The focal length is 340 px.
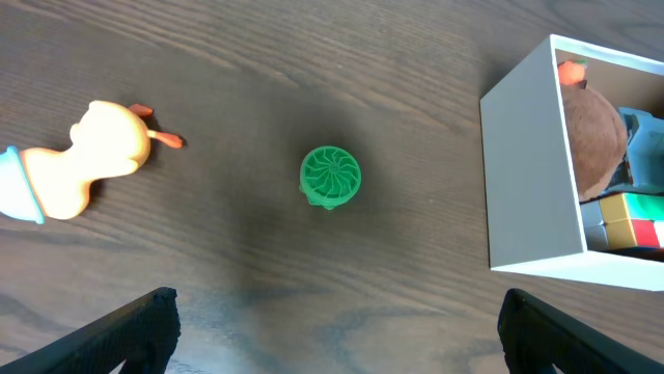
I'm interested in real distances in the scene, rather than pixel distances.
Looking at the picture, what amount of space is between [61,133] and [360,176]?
0.813 feet

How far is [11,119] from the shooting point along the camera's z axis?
268 millimetres

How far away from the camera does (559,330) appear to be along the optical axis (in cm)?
7.0

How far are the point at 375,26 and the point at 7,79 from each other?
34.4cm

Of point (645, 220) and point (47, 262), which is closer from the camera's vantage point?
point (47, 262)

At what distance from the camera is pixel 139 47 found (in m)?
0.311

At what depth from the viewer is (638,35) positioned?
0.471 meters

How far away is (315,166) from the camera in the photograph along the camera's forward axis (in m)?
0.281

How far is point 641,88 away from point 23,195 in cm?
51.7

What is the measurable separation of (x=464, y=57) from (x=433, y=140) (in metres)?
0.124

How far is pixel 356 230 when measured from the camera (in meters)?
0.298

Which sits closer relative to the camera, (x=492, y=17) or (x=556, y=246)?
(x=556, y=246)

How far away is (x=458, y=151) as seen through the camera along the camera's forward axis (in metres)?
0.346

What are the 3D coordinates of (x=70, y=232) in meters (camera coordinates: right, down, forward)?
(-0.199, 0.034, 0.251)

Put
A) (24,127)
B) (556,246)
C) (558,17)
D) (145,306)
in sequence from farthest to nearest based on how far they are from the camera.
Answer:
(558,17) > (24,127) > (556,246) > (145,306)

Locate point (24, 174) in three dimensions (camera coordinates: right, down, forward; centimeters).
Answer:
(-20.1, -0.9, 21.5)

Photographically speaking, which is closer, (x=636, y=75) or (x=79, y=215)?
(x=79, y=215)

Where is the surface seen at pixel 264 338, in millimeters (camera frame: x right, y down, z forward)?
(-54, 115, 256)

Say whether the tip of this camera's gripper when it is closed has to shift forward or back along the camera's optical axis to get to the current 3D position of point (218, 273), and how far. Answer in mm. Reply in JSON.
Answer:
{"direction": "forward", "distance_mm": 168}

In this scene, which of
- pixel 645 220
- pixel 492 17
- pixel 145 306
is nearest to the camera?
pixel 145 306

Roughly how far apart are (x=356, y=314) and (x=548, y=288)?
190 millimetres

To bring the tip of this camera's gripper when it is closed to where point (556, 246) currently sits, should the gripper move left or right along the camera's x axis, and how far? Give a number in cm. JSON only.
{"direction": "right", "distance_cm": 16.0}

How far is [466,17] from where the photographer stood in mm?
412

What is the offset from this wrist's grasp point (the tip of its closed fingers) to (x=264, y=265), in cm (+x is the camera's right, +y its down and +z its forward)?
(-5.6, 2.9, 17.7)

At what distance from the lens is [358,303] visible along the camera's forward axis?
0.278 metres

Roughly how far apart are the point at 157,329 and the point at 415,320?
24.1 centimetres

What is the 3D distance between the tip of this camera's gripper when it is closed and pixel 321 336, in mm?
188
